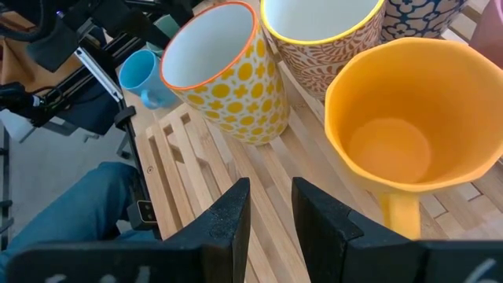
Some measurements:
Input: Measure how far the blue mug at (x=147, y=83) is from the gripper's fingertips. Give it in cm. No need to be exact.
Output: 43 cm
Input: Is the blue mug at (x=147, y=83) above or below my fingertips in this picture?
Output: above
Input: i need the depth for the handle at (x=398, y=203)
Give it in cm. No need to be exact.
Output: 14 cm
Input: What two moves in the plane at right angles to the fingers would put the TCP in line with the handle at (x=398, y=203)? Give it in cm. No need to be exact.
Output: right by 7 cm and down by 3 cm
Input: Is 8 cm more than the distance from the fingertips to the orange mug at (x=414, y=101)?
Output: no
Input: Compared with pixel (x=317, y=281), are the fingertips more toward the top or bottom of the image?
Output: top
